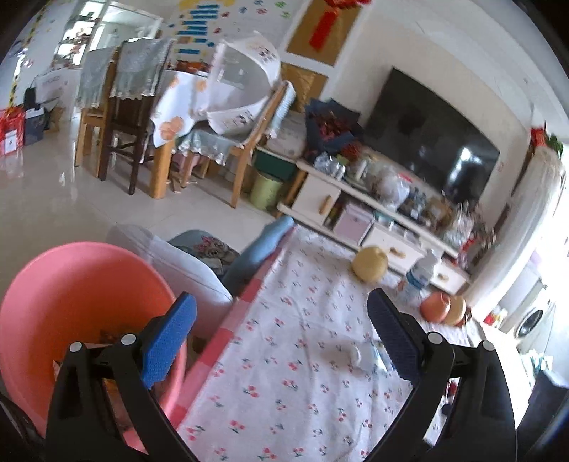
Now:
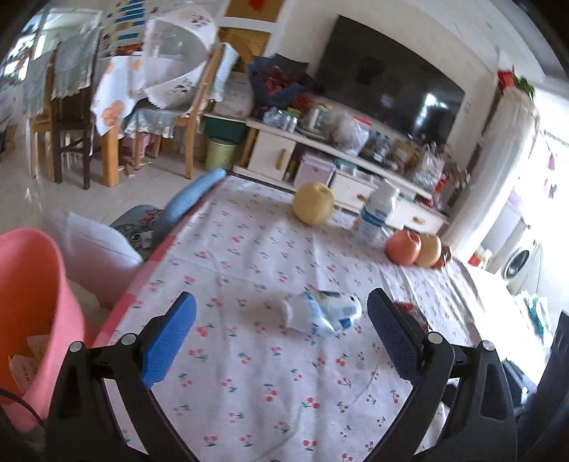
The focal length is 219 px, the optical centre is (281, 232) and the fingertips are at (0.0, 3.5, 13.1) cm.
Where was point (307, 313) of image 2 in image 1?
[371, 357]
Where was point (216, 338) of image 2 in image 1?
[304, 372]
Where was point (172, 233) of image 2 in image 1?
[258, 276]
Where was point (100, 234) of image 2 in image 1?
[192, 267]
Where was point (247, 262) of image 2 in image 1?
[322, 311]
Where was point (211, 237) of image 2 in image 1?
[292, 285]
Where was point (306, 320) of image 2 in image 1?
[370, 362]
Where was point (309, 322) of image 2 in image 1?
[372, 363]
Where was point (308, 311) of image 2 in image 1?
[372, 355]
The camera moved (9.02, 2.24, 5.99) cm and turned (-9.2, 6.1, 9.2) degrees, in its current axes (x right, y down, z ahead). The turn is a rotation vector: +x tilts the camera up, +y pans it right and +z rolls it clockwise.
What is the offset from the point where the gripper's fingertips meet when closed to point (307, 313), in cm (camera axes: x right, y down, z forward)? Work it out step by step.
In image 1: (371, 357)
Lens distortion: too large to triangulate
Estimated depth: about 22.0 cm
Right of the camera: about 2.8 cm
Down from the camera: about 8.7 cm
Offset = (right, down, depth) - fingertips = (2.8, 8.7, 22.0) - (0.0, 3.5, 13.1) = (2.8, 5.2, 8.9) cm
Between the fingers? no
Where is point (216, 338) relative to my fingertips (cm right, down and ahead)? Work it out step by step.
In image 1: (304, 372)
Lens distortion: too large to triangulate
Estimated depth: about 19.0 cm
Right of the camera: about -6.3 cm
Down from the camera: about 10.5 cm
Offset = (right, down, depth) - fingertips = (-6.3, 10.5, 19.0) - (0.0, 3.5, 13.1) = (-6.3, 7.0, 5.9) cm
Between the fingers? no
